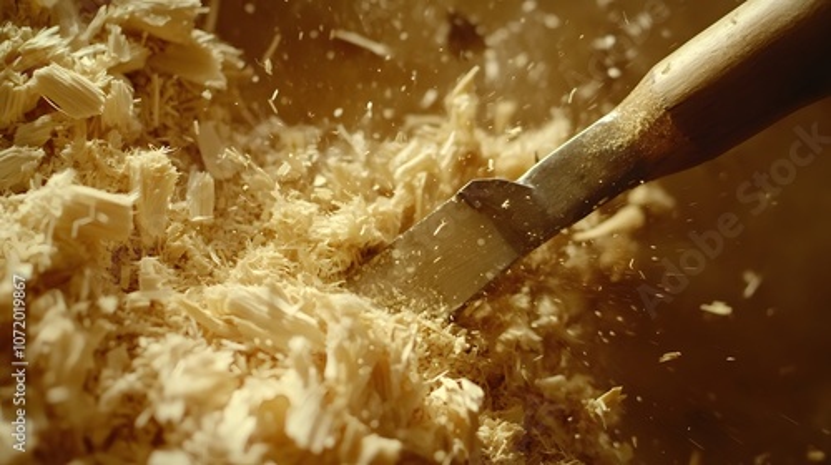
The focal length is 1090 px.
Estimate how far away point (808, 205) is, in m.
0.278
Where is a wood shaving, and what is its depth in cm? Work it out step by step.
Location: (363, 42)
Endpoints: (333, 30), (391, 53)
Apparent size = √((391 - 333)² + (53 - 30)²) = 62 px
Physical size ≈ 1.6 cm
Distance from the camera = focal length · physical size / apparent size = 1090 · 1.6 / 62 = 28.1 cm
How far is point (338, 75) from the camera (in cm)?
28.3
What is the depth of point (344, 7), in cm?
28.7
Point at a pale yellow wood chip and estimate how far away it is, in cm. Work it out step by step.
Location: (152, 191)
Endpoints: (152, 150), (152, 243)
Apparent size = 243 - 150 = 93 px
Physical size ≈ 2.0 cm
Distance from the camera = focal length · physical size / apparent size = 1090 · 2.0 / 93 = 23.4 cm
